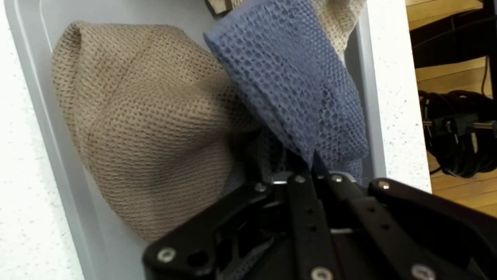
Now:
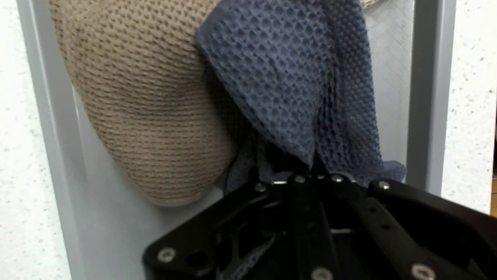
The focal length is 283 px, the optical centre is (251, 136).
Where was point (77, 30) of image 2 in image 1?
[88, 134]
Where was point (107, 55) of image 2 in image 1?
[113, 150]
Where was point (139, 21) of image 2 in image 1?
[134, 124]
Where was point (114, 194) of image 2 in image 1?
[125, 246]
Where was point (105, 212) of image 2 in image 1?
[119, 262]
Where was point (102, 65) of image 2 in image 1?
[109, 158]
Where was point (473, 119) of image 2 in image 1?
[407, 147]
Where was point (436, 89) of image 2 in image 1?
[371, 131]
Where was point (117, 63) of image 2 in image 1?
[121, 155]
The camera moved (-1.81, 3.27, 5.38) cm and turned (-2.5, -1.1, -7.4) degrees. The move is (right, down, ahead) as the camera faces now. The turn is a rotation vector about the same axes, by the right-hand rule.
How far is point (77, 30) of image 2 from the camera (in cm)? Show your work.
Same point in image 1: (88, 134)
Lens distortion: small
Without the rotation = (88, 134) rotated by (2.5, 1.1, 7.4) degrees = (97, 101)
Disparity in y = 101 - 30 = 71 px
Pixels from centre = 101 - 136 = -35 px
Depth = (focal length · move down - pixels from centre · move ahead) / disparity = (283 · 3.27 - (-35) · 5.38) / 71 = (925.41 - (-188.3)) / 71 = 1113.71 / 71 = 15.7 cm
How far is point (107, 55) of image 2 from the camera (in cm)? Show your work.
Same point in image 1: (113, 150)
Lens distortion: small
Without the rotation = (113, 150) rotated by (2.5, 1.1, 7.4) degrees = (120, 120)
Disparity in y = 120 - 55 = 65 px
Pixels from centre = 120 - 136 = -16 px
Depth = (focal length · move down - pixels from centre · move ahead) / disparity = (283 · 3.27 - (-16) · 5.38) / 65 = (925.41 - (-86.08)) / 65 = 1011.49 / 65 = 15.6 cm
